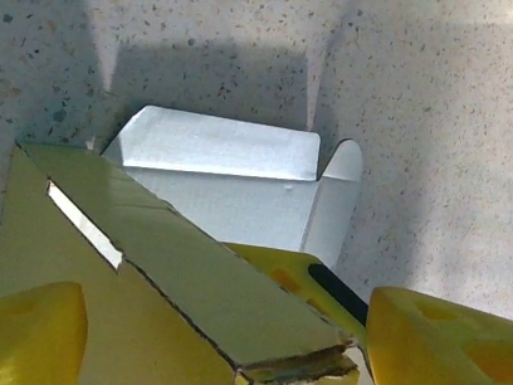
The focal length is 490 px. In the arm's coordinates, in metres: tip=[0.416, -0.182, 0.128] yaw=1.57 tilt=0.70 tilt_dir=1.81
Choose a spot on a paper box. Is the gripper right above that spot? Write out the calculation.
Paper box: pixel (199, 345)
Where the gripper would land: (145, 245)
Gap right in the image ~ -0.009 m (measured parallel to the ground, though from here the point appears right of the landing spot)
Gap up in the image ~ 0.000 m
Image right, in the arm's axes = (cos(yaw), sin(yaw)) = (cos(1.57), sin(1.57)) = (0.001, 1.000)
Image up, in the arm's axes = (-sin(yaw), cos(yaw)) = (-1.000, 0.001)
Move = gap right * image right + gap up * image up = -0.009 * (0.001, 1.000) + 0.000 * (-1.000, 0.001) = (0.000, -0.009) m
Target = tip + move = (0.416, -0.182) + (0.000, -0.009) = (0.416, -0.191) m
Length of the move = sqrt(0.000**2 + (-0.009)**2) = 0.009 m
Lined up (within 0.02 m)? 0.009 < 0.02, so yes
